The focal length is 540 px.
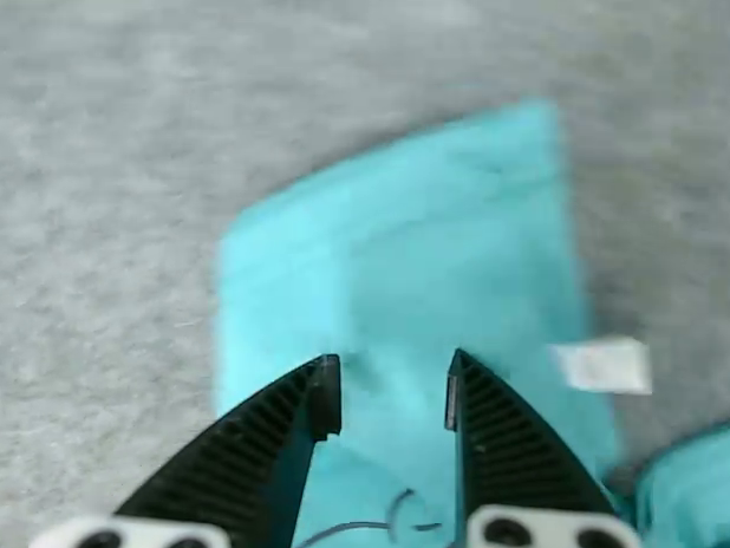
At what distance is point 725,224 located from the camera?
0.152 m

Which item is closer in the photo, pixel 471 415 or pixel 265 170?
pixel 471 415

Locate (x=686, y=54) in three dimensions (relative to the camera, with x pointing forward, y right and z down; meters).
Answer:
(0.135, 0.080, -0.055)

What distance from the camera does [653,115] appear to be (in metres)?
0.141

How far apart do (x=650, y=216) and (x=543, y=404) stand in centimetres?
6.0

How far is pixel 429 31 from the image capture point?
13.3 centimetres

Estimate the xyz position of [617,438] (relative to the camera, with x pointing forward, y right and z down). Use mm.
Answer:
(177, 82, 53)

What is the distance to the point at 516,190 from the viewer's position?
5.63 inches

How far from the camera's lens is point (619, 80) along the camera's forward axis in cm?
13.8

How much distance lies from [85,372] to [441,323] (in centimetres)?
11.3

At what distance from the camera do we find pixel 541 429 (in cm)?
9.8

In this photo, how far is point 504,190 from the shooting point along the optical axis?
14.2 cm

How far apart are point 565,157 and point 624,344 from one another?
0.191ft

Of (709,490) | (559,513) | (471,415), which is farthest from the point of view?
(709,490)

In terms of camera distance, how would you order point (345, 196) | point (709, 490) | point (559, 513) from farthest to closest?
point (709, 490)
point (345, 196)
point (559, 513)

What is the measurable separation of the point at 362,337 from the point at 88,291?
0.275ft

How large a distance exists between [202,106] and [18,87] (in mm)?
48

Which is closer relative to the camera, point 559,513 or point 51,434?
point 559,513

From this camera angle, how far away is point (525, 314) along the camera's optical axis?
0.490 feet

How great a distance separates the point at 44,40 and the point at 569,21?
0.131 metres

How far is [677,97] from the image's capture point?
5.49 inches

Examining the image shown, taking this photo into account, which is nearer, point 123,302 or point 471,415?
point 471,415

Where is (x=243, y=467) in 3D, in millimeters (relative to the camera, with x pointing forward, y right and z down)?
(90, -20, 32)
